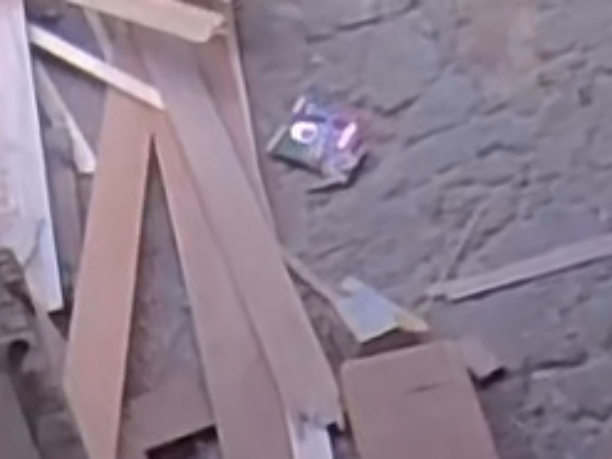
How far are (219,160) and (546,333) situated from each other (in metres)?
0.418

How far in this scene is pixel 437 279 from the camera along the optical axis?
1655 mm

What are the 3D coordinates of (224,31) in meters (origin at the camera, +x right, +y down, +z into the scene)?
(-0.095, -0.230, 1.796)

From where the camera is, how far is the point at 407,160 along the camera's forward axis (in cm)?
176.3

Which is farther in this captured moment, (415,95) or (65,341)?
(415,95)

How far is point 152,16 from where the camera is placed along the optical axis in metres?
1.815

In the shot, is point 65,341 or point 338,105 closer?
point 65,341

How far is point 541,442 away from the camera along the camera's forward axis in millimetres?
1532

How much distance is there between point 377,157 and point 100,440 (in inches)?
18.80

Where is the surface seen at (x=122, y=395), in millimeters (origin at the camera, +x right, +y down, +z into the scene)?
(-181, 164, 1554)

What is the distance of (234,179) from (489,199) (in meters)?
0.285

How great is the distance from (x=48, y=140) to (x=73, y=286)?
0.654ft

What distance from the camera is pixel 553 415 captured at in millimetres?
1546

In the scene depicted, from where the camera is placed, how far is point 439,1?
1.924 metres

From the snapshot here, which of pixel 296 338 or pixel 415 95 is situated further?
pixel 415 95

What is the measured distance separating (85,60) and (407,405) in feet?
2.005

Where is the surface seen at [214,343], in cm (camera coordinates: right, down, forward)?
(-9.4, 11.7, 161.3)

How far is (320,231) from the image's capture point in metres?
1.708

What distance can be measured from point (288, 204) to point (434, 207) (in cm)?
16.2

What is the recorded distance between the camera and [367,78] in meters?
1.833

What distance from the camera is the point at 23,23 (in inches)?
73.88
